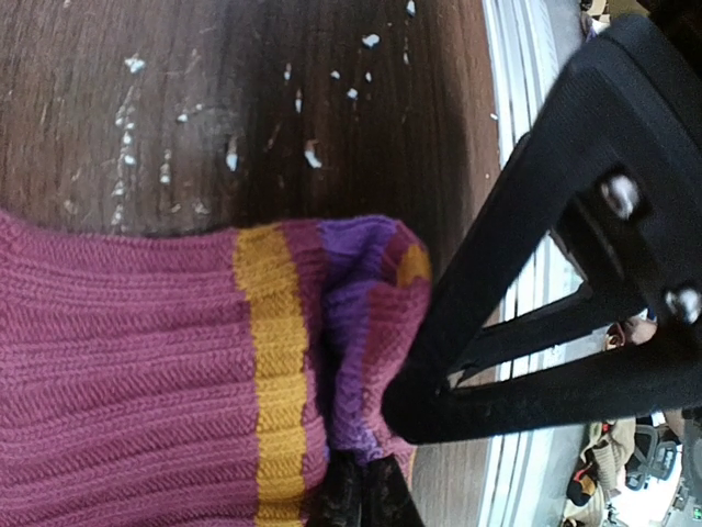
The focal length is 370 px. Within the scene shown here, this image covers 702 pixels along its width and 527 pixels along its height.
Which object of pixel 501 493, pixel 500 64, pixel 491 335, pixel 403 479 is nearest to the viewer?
pixel 403 479

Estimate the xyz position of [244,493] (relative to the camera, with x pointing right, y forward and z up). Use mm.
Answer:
(-25, 67, -46)

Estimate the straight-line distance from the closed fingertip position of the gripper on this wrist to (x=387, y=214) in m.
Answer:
0.072

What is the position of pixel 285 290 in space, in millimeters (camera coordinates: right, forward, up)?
(-15, 74, -3)

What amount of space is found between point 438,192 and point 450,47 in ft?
0.214

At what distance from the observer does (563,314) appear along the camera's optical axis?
0.100 m

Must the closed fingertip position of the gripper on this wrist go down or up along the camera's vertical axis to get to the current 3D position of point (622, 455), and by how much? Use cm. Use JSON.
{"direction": "down", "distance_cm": 24.1}

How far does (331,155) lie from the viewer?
0.295 feet

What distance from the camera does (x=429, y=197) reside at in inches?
4.76

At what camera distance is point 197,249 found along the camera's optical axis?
6.6 cm

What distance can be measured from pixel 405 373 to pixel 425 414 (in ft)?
0.034

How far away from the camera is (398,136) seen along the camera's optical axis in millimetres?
108

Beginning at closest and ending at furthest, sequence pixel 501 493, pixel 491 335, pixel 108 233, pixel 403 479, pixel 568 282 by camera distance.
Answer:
1. pixel 108 233
2. pixel 403 479
3. pixel 491 335
4. pixel 501 493
5. pixel 568 282

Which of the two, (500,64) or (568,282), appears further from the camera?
(568,282)

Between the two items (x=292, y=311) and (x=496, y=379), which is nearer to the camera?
(x=292, y=311)

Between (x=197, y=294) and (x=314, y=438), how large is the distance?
0.039m

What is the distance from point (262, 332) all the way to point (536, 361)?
20.1cm

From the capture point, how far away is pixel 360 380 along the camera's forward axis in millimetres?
78

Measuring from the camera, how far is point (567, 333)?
100 mm

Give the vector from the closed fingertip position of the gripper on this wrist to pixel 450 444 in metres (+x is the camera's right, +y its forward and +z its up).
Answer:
(0.038, 0.052, -0.020)

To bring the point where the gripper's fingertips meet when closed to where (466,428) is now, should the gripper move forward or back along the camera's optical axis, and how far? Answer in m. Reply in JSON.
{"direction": "back", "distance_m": 0.023}

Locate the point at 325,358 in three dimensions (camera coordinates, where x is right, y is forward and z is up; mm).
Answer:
(-8, 84, -19)

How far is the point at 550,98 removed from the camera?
0.046 meters

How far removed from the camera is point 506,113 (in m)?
0.167

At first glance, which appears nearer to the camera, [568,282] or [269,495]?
[269,495]

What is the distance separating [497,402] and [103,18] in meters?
0.108

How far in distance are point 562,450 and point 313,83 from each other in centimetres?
40.8
